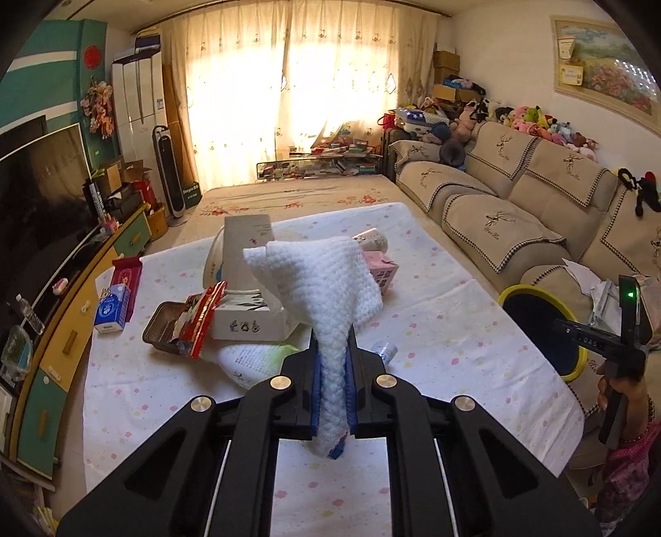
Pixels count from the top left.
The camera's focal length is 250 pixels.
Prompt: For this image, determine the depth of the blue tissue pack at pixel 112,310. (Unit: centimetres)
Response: Approximately 27.3cm.

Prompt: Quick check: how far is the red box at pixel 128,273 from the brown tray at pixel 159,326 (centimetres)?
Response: Approximately 16.0cm.

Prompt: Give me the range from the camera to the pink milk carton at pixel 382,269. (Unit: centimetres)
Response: Approximately 30.2cm.

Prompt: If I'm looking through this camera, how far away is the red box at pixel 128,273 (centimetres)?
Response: Approximately 34.6cm.

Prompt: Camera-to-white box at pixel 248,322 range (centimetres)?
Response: Approximately 22.0cm.

